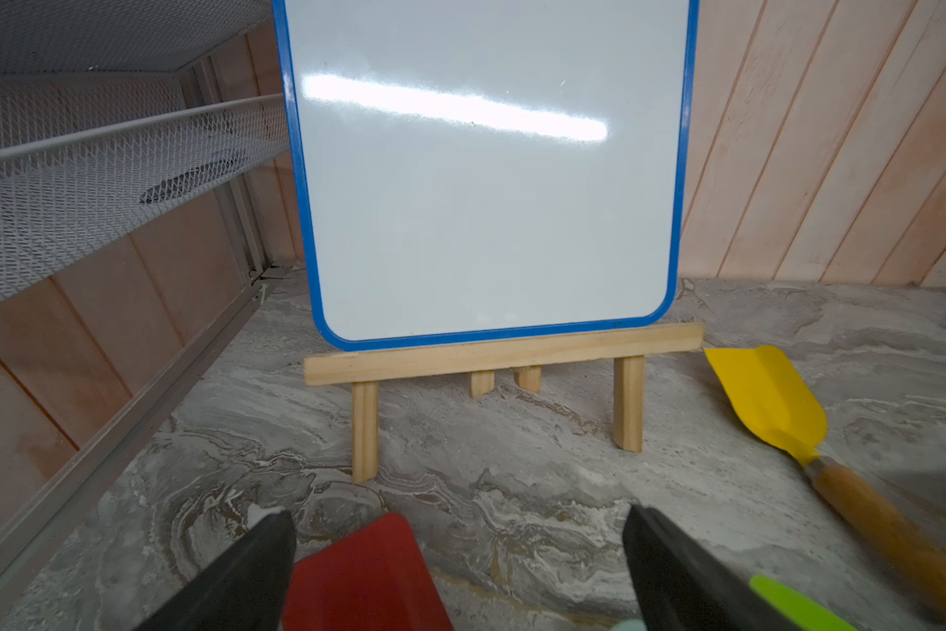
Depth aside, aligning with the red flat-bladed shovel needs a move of 0.048 meters to the left and 0.097 meters down.
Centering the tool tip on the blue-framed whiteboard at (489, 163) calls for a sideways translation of 0.014 meters to the right.
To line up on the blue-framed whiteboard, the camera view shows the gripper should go up.
